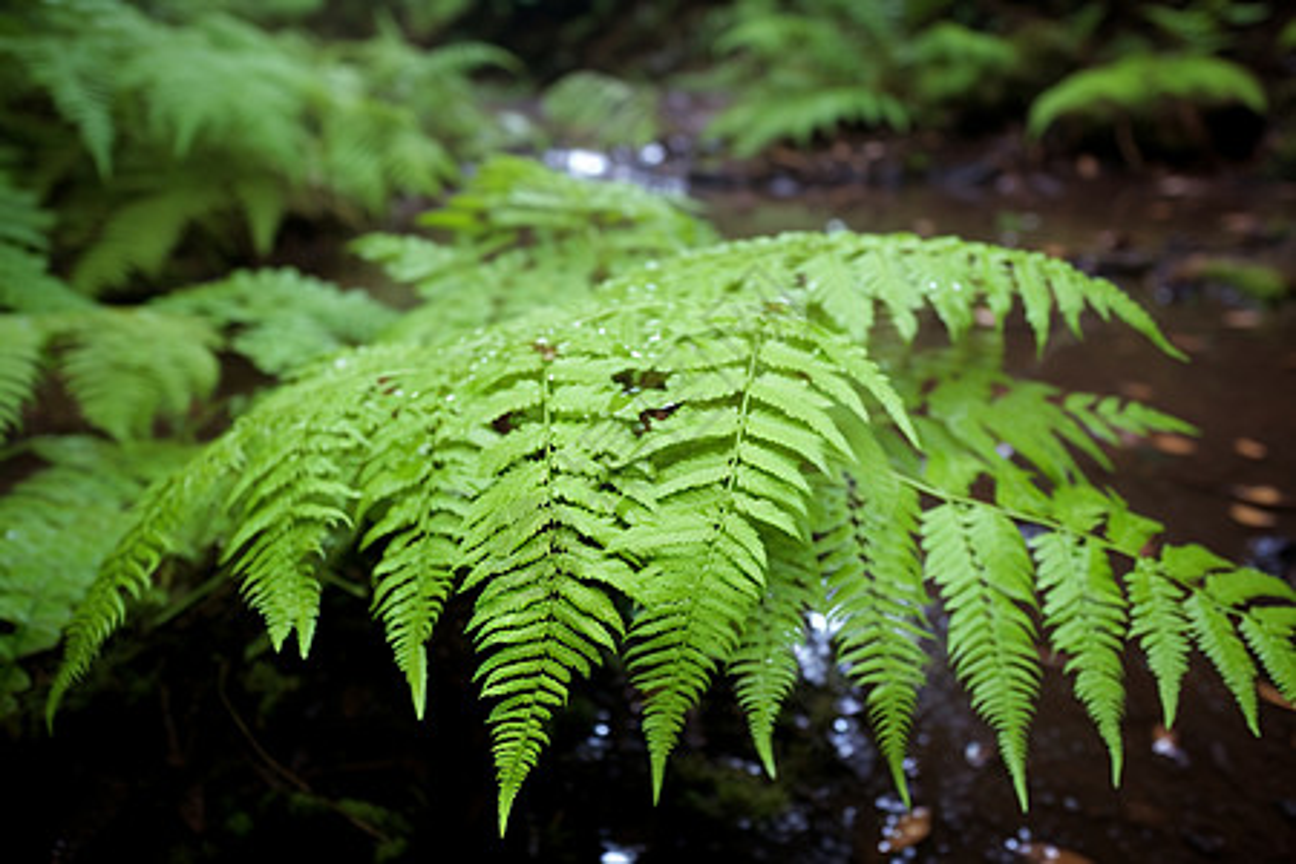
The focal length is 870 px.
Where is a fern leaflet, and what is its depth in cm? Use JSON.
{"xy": [989, 617], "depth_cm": 36.7}
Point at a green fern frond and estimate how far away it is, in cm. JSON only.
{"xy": [902, 283], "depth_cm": 46.1}
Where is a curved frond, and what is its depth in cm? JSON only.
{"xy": [542, 551], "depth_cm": 32.3}
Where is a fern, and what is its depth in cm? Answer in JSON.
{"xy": [876, 594], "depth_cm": 37.3}
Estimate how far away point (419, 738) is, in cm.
51.2
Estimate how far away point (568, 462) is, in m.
0.346
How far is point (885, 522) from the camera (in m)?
0.392
